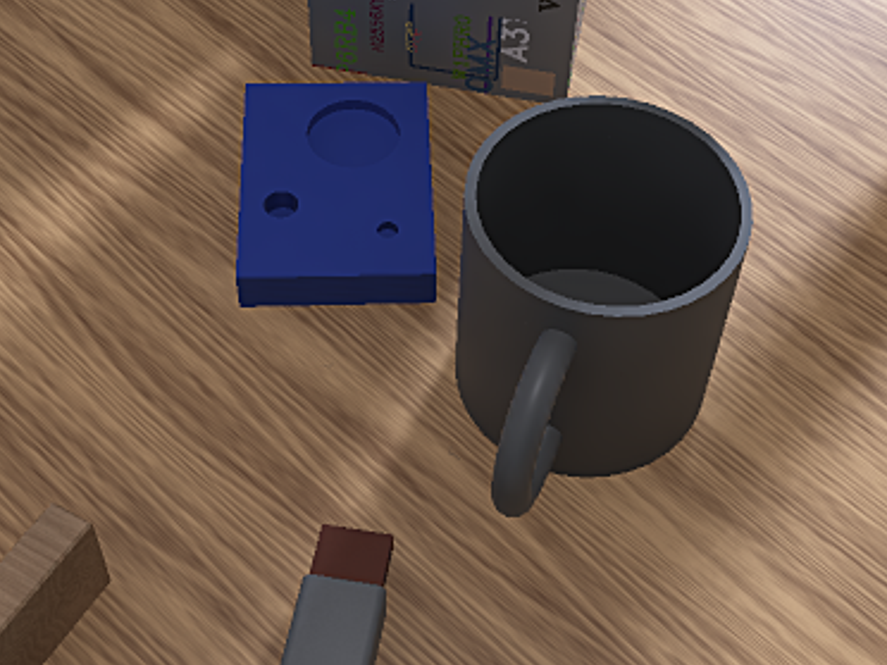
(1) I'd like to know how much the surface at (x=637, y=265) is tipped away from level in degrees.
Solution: 90
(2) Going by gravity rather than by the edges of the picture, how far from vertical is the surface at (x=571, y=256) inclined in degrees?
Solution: 1
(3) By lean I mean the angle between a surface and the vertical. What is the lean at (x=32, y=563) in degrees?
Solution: 90
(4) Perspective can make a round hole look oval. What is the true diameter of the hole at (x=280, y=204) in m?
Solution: 0.01
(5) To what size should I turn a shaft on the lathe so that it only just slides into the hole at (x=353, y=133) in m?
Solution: 0.03
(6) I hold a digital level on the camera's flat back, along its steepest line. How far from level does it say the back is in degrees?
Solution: 36
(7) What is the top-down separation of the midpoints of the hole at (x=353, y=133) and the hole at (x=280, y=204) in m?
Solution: 0.04
